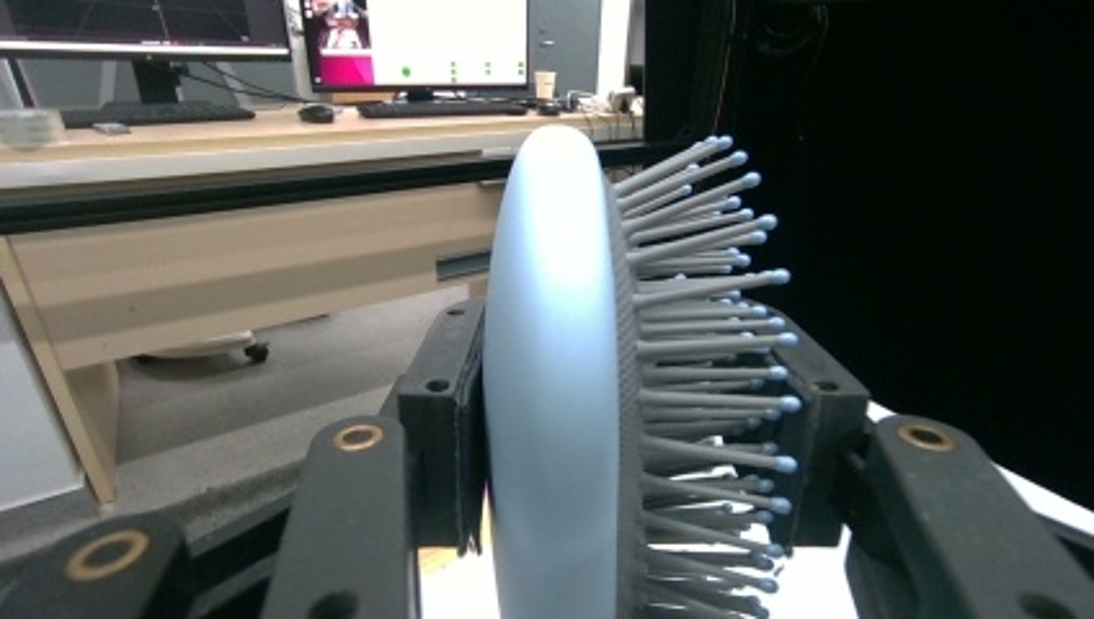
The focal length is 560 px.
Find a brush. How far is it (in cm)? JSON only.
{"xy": [625, 509], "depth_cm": 7.4}
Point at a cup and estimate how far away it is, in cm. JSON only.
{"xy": [548, 81], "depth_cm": 190.3}
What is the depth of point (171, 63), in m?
1.361
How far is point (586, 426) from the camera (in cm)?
7.1
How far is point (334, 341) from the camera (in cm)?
185.1
